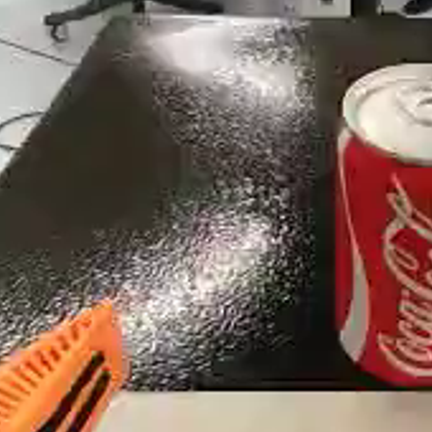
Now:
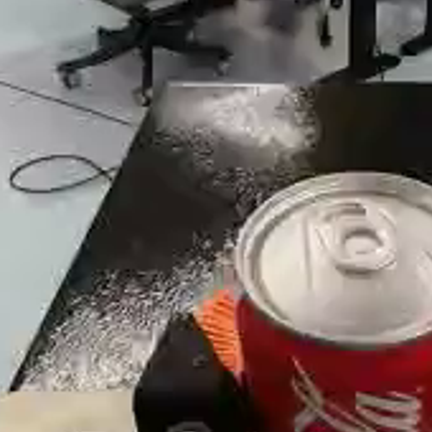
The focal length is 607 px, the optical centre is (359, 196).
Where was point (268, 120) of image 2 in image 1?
[235, 58]
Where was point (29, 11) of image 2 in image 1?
out of view
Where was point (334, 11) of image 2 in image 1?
out of view
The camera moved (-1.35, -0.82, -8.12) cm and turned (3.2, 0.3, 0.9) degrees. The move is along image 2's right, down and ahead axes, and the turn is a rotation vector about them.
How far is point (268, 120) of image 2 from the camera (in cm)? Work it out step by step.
Same point in image 1: (235, 58)
Lens distortion: small
Without the rotation = (235, 58) rotated by (-3.2, -0.3, -0.9) degrees = (231, 95)
Shift in x = 231 − 268 = -37 px
Pixels from centre = 231 − 359 = -128 px
Depth = (focal length × move right − pixels from centre × move ahead) ÷ shift = (607 × (-1.35) − (-128) × (-8.12)) ÷ (-37) = (-819.45 − 1039.36) ÷ (-37) = -1858.81 ÷ (-37) = 50.2 cm
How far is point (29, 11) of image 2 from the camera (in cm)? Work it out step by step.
Same point in image 1: out of view, so can't triangulate
Depth by eye ≈ 289.2 cm
